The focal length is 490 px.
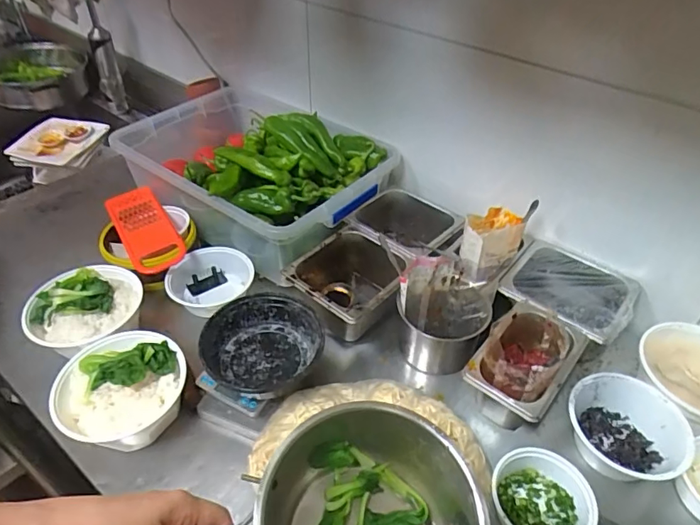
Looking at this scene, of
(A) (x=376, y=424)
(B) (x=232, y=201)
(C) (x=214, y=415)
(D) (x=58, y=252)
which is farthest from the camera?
(D) (x=58, y=252)

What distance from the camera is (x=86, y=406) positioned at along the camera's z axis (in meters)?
0.645

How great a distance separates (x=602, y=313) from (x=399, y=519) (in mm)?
438

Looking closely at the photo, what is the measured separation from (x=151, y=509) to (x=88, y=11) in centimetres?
161.3

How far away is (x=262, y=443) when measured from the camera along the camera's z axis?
2.089 ft

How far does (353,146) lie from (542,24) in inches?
17.61

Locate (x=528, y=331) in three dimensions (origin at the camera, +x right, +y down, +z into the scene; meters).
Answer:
(0.263, 0.102, 0.722)

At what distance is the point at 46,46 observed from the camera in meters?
1.792

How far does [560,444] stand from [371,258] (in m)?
0.413

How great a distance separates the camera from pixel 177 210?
3.108 feet

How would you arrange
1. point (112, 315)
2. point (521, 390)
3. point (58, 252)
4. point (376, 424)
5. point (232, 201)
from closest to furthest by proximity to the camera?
point (376, 424)
point (521, 390)
point (112, 315)
point (232, 201)
point (58, 252)

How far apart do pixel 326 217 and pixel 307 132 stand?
23.0cm

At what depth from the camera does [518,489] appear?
0.620m

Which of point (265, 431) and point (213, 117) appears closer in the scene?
point (265, 431)

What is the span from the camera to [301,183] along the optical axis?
34.30 inches

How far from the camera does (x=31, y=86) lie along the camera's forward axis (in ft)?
5.160

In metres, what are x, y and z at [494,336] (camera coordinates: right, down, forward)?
(0.199, 0.102, 0.675)

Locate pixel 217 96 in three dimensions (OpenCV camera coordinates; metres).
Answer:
(-0.330, -0.414, 1.220)

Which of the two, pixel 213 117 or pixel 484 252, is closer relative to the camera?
pixel 484 252

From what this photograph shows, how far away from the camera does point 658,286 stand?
0.794 m

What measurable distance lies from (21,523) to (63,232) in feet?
2.901

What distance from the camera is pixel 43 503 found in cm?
32.9

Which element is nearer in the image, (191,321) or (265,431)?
(265,431)
